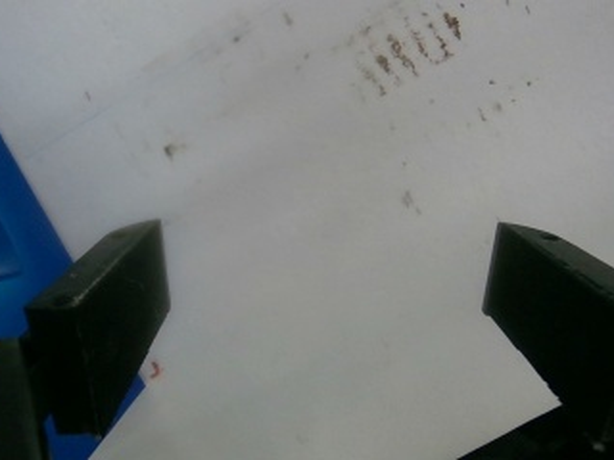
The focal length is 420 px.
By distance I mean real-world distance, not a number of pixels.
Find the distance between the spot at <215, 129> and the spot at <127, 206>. about 7.0cm
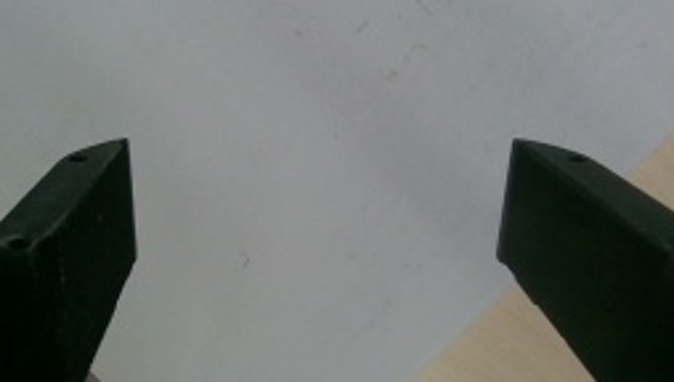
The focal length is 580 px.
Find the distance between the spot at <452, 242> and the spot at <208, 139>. about 13.2cm
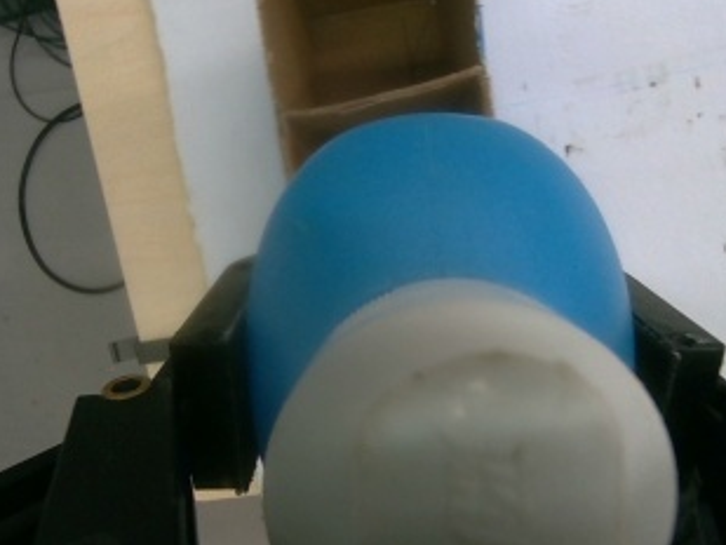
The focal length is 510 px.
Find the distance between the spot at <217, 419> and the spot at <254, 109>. about 36.8cm
